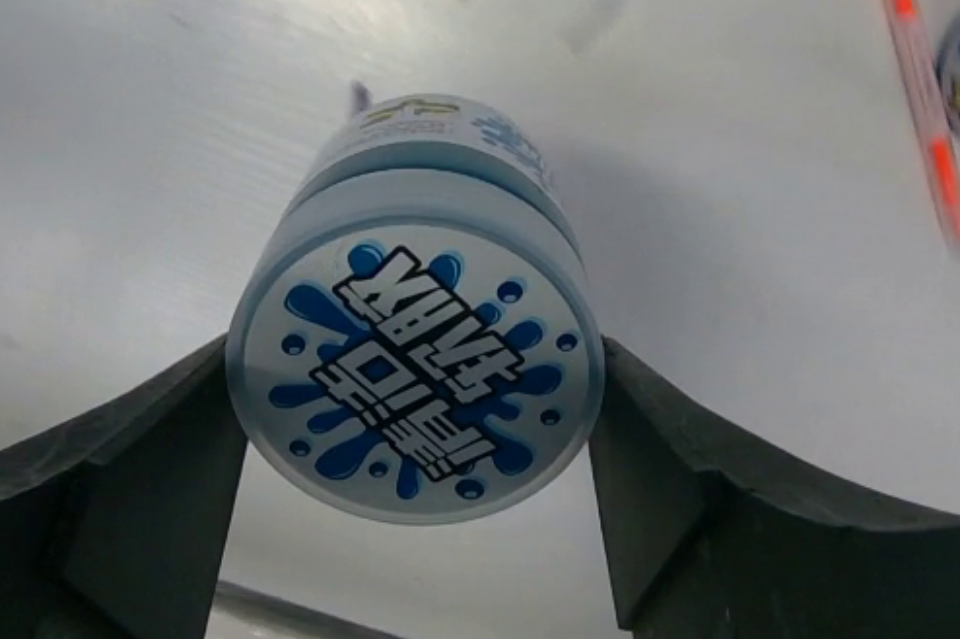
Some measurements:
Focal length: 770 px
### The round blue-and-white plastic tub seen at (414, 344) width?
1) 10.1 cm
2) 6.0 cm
2)

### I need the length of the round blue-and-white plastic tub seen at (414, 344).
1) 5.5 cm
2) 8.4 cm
2)

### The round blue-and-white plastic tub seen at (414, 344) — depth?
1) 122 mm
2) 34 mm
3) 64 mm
1)

